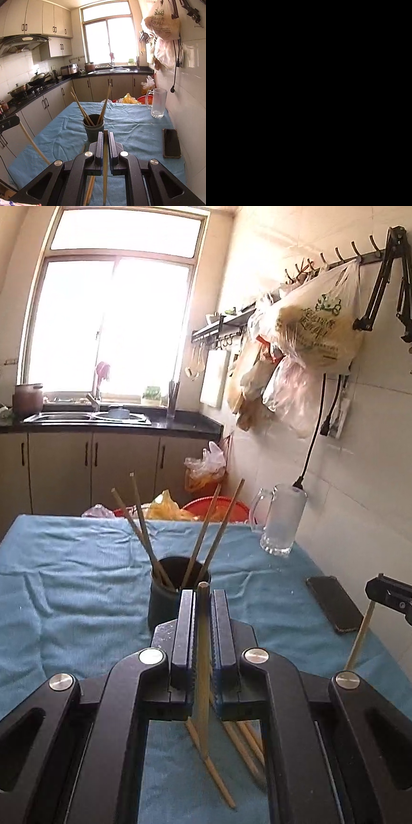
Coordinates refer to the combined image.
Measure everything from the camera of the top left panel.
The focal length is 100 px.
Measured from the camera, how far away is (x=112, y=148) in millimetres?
85

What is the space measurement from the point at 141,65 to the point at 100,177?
6.394 ft

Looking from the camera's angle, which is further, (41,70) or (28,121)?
(41,70)

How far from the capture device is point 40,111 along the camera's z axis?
1.08m

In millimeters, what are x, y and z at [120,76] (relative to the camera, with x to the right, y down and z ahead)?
(277, -425, 1496)

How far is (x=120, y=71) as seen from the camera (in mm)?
1502

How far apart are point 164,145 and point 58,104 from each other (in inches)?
58.47

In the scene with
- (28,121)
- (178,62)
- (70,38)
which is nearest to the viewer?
(178,62)

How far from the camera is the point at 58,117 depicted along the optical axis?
23.35 inches

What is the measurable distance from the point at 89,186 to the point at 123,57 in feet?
7.08

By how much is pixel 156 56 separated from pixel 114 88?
1035 millimetres

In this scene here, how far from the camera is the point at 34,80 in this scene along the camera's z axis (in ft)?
3.85

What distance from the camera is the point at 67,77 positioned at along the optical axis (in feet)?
5.85

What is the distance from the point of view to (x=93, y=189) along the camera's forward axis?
202 millimetres

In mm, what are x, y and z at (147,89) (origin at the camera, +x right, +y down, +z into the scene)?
(605, -195, 1215)

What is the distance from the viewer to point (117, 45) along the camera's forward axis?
1.82 meters

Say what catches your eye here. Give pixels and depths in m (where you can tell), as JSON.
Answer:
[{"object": "glass mug", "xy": [158, 103]}, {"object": "black phone", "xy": [171, 142], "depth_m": 0.302}, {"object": "dark cup", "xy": [93, 129], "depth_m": 0.340}]
